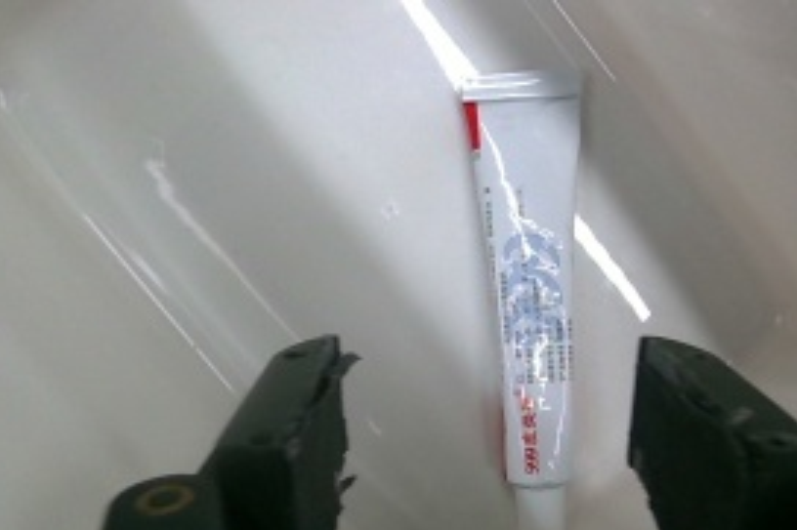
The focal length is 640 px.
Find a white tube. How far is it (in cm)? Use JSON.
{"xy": [531, 276], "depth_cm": 18.7}
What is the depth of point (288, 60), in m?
0.186
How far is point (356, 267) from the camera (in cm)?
19.4
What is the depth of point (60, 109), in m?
0.189
